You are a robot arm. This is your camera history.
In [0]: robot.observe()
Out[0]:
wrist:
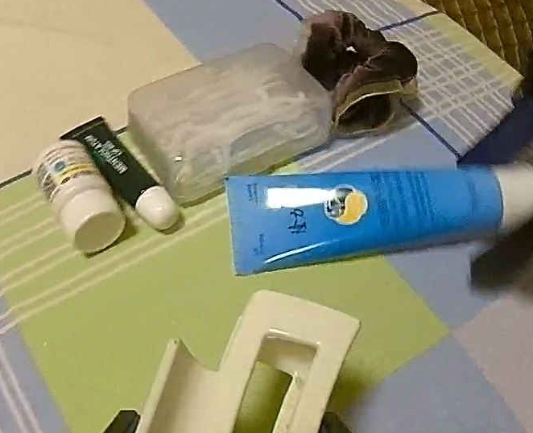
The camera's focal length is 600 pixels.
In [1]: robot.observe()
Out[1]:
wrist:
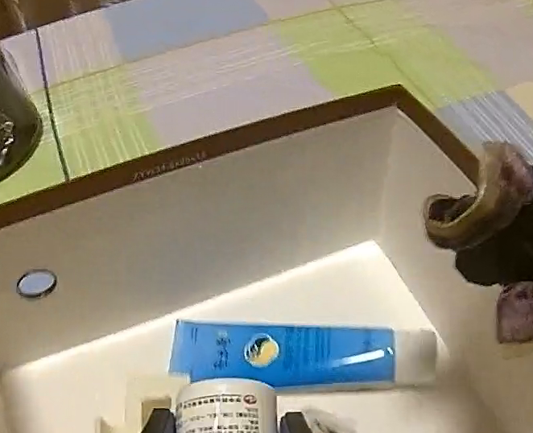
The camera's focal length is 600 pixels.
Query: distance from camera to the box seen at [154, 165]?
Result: 10.0 inches
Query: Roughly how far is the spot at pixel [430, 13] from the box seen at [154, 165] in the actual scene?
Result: 16.4 inches
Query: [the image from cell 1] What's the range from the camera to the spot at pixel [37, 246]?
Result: 10.0 inches
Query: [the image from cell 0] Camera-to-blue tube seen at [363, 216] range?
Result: 9.6 inches
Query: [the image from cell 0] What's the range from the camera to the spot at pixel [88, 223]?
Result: 9.2 inches
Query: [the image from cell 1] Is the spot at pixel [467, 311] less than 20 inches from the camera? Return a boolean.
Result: true
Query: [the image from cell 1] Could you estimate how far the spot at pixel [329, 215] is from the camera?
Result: 12.9 inches
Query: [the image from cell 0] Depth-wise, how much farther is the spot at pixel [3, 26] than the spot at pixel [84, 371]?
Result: 5.2 inches
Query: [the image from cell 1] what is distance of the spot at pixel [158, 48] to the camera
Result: 20.3 inches
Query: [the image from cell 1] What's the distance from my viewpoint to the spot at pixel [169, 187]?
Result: 10.5 inches
